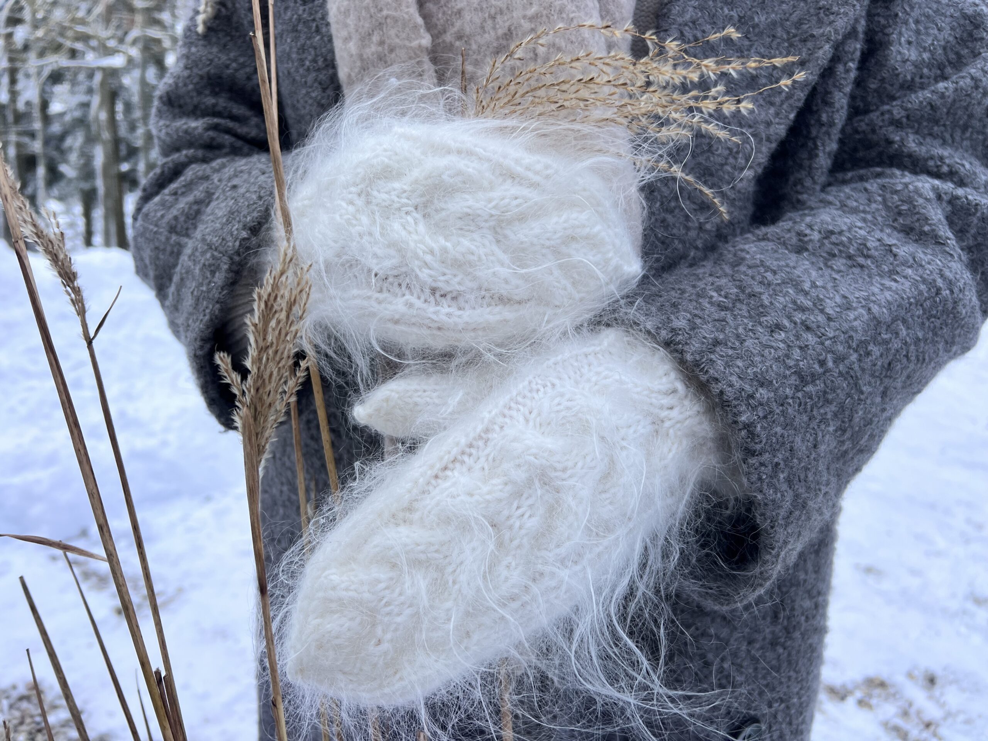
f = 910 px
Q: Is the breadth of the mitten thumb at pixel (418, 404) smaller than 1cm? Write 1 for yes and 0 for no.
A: 0
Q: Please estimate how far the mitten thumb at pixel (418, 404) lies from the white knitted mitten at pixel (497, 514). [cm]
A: 6.1cm
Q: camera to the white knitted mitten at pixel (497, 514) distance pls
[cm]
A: 36.3cm
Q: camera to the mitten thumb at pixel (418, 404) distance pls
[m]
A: 0.389m
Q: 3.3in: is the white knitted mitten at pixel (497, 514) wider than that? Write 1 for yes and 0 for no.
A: 1
